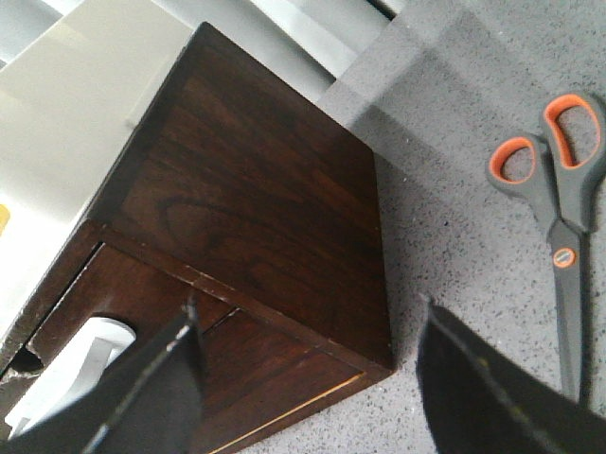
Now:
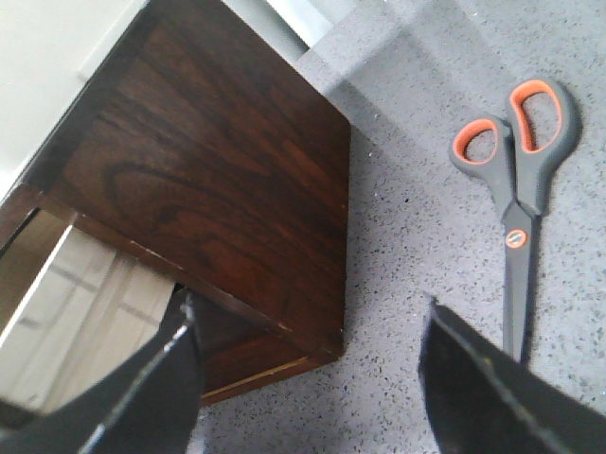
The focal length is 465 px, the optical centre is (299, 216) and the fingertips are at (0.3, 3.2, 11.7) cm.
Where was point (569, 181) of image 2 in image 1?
out of view
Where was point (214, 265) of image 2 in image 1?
[262, 285]
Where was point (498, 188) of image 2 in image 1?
[540, 206]
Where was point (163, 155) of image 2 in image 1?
[207, 188]
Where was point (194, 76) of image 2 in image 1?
[227, 117]
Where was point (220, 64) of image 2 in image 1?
[248, 106]
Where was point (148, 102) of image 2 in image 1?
[188, 143]
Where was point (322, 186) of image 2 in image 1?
[354, 210]
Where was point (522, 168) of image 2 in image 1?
[563, 185]
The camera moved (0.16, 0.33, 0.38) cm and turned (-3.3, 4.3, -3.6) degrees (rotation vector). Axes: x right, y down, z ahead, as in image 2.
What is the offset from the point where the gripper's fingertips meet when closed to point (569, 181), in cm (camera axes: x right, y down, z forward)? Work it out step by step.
Match in image 1: out of view, so can't triangulate
Estimated depth ≈ 25.3 cm
Right of the camera ≈ 14.5 cm
Down from the camera ≈ -1.9 cm
Offset = (right, down, depth) − fingertips = (14.5, -1.9, 25.3) − (0.3, 3.2, 11.7) = (14.2, -5.1, 13.6) cm
Between the fingers? no
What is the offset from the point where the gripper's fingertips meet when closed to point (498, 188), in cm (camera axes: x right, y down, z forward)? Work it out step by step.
Match in image 1: (540, 206)
Lens distortion: small
Corrected for the turn = (540, 206) rotated by (3.3, -4.3, 3.6) degrees = (499, 194)
Parallax in y = 194 − 188 = 6 px, too small to triangulate
Estimated depth ≈ 27.2 cm
Right of the camera = (x − centre x) × depth ÷ focal length = (498 − 299) × 27.2 ÷ 465 = 11.6 cm
Down from the camera = (y − centre y) × depth ÷ focal length = (188 − 216) × 27.2 ÷ 465 = -1.6 cm
Offset = (right, down, depth) − fingertips = (11.6, -1.6, 27.2) − (0.3, 3.2, 11.7) = (11.3, -4.8, 15.5) cm
Between the fingers? no
